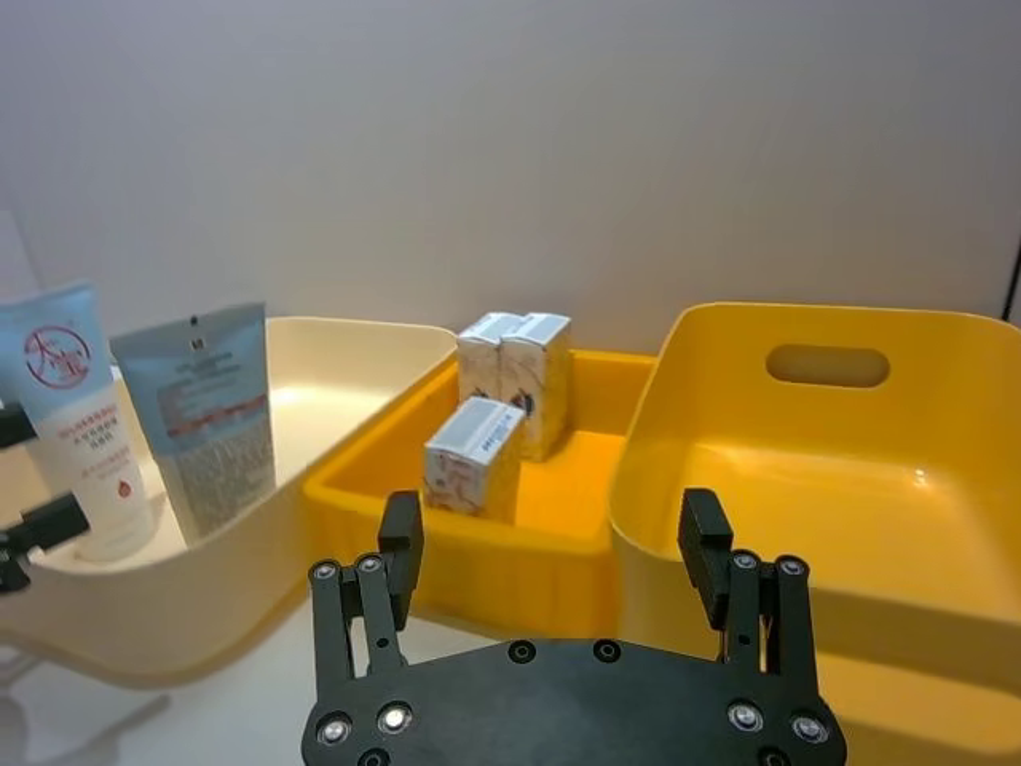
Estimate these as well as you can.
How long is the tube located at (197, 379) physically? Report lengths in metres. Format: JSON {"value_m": 0.104}
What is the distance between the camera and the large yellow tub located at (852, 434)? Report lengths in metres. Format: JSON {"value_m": 0.453}
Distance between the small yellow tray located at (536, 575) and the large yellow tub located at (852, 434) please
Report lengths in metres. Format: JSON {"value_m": 0.282}
